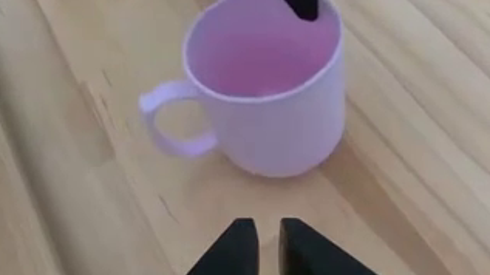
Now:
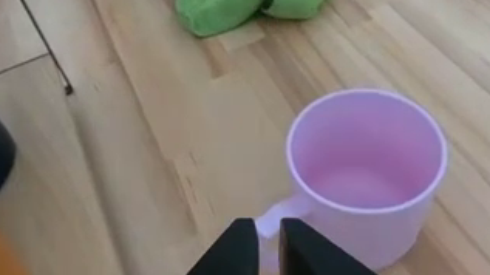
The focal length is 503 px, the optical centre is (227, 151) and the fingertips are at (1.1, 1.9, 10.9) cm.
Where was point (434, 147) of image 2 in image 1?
[330, 32]
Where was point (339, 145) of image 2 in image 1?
[236, 44]
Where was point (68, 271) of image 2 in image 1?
out of view
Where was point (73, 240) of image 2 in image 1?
out of view
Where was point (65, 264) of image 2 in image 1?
out of view
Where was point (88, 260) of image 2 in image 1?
out of view
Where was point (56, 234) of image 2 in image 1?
out of view
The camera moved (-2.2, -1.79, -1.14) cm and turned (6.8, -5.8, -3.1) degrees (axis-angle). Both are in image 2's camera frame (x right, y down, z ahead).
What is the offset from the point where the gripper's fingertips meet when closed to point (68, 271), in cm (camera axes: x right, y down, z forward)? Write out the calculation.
Same point in image 1: out of view, so can't triangulate
Estimated depth ≈ 31.0 cm
Right of the camera = (x - centre x) · depth / focal length = (68 - 227) · 31.0 / 503 = -9.8 cm
Down from the camera = (y - centre y) · depth / focal length = (271 - 151) · 31.0 / 503 = 7.4 cm
Offset = (right, down, depth) - fingertips = (-9.8, 7.4, 31.0) - (1.1, 1.9, 10.9) = (-10.9, 5.5, 20.1) cm
Between the fingers? no
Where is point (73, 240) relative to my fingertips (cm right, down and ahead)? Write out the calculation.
Same point in image 1: out of view, so can't triangulate
Estimated depth ≈ 32.4 cm
Right of the camera = (x - centre x) · depth / focal length = (73 - 227) · 32.4 / 503 = -9.9 cm
Down from the camera = (y - centre y) · depth / focal length = (240 - 151) · 32.4 / 503 = 5.7 cm
Offset = (right, down, depth) - fingertips = (-9.9, 5.7, 32.4) - (1.1, 1.9, 10.9) = (-11.0, 3.8, 21.5) cm
Between the fingers? no
